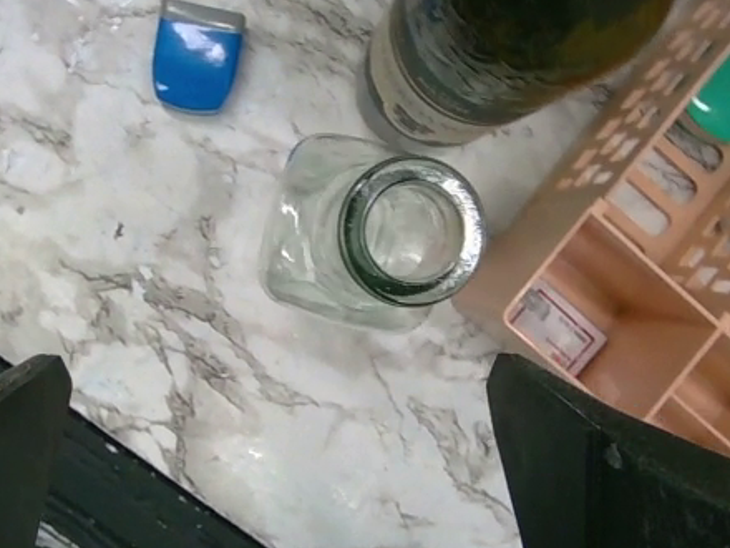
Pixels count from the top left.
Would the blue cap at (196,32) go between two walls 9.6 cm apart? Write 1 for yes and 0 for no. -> 1
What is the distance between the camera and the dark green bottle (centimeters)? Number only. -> 19.3
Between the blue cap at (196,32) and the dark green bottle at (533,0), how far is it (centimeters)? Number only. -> 21.1
